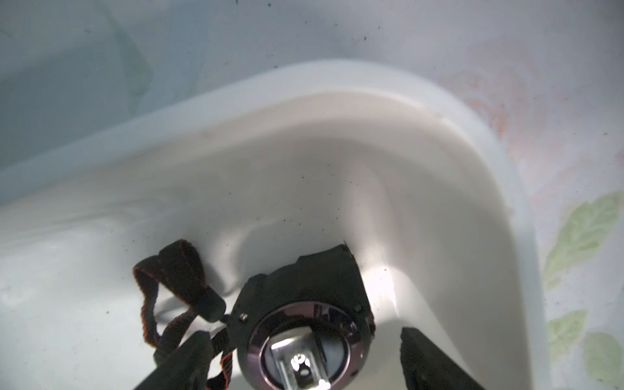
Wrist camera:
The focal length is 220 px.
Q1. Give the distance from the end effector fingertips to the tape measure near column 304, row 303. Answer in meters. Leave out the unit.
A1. 0.016

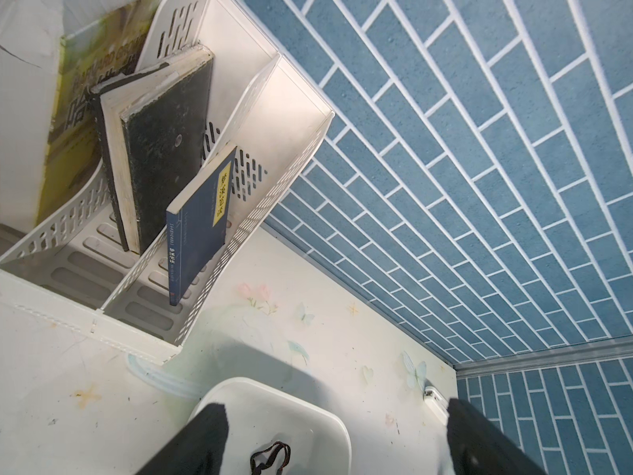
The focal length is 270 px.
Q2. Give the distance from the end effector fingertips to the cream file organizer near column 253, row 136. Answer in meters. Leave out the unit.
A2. 0.364

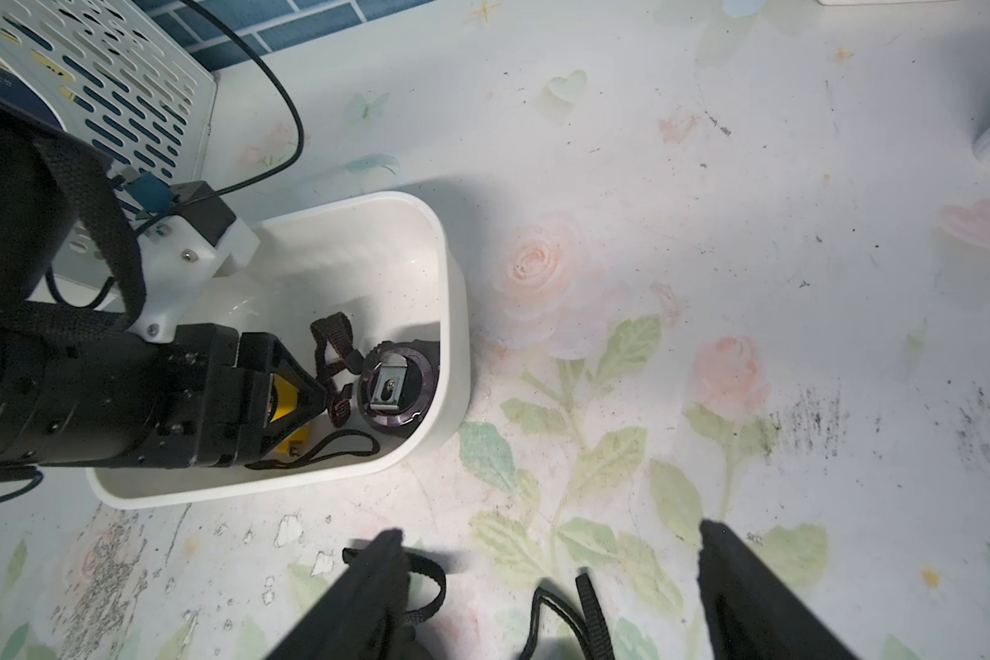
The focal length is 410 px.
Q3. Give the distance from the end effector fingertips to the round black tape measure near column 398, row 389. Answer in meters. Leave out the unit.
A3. 0.183

